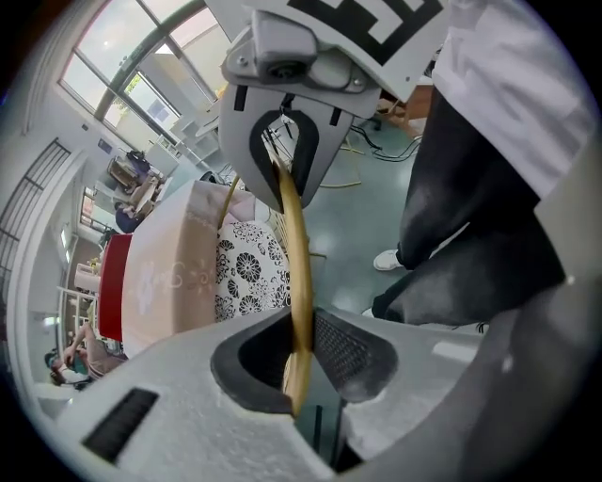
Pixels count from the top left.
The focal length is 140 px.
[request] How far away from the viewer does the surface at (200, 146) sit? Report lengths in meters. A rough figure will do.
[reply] It's roughly 1.82 meters from the lens.
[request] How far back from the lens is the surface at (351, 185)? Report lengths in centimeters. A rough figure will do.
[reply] Roughly 94 centimeters.
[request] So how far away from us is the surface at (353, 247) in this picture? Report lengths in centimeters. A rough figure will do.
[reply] Close to 80 centimeters.
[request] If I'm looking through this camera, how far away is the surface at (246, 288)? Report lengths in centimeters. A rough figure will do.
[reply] Somewhere near 40 centimeters.
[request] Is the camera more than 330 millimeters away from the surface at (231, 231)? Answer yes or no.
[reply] Yes.
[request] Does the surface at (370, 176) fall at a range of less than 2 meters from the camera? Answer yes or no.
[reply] Yes.
